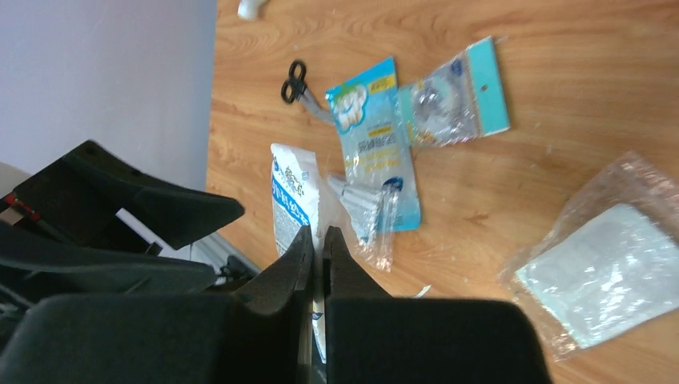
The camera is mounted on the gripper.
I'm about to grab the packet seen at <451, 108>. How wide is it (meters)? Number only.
0.10
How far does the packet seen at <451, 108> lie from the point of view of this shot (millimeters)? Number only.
294
